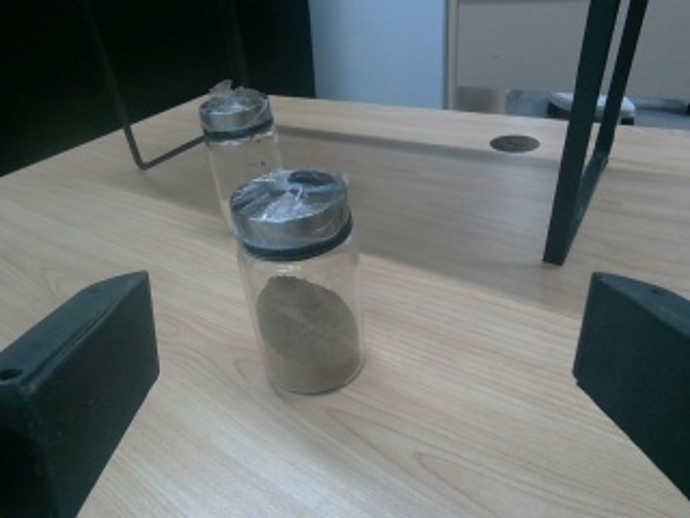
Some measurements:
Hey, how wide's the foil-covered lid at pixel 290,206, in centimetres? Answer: 5.5
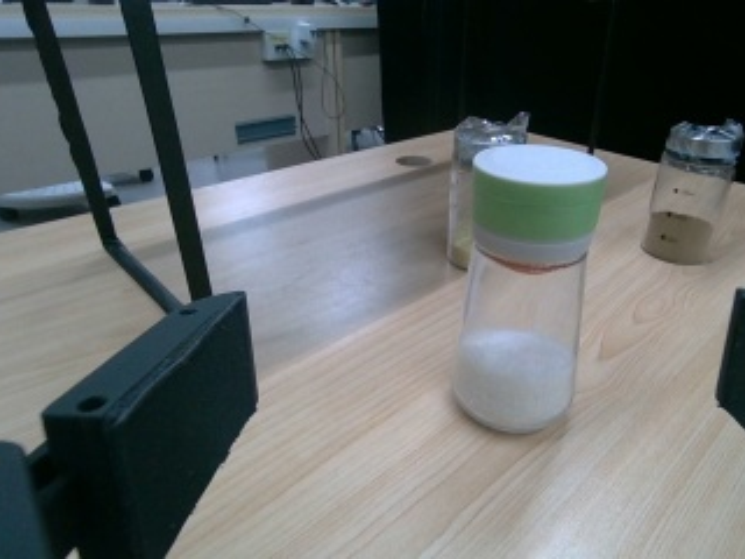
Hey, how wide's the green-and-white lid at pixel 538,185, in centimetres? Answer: 5.7
